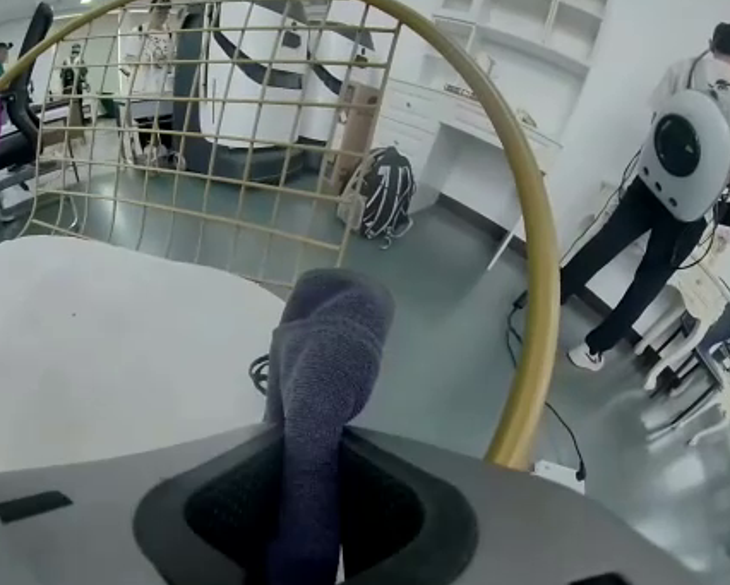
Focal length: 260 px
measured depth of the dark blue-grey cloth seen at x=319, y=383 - 8 cm
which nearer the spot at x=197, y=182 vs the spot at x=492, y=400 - the spot at x=492, y=400
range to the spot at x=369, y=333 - 9 cm
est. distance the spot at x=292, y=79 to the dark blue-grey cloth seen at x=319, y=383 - 169 cm
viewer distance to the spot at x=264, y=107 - 111 cm
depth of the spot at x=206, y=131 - 112 cm
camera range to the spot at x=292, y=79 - 119 cm
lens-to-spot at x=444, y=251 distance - 145 cm
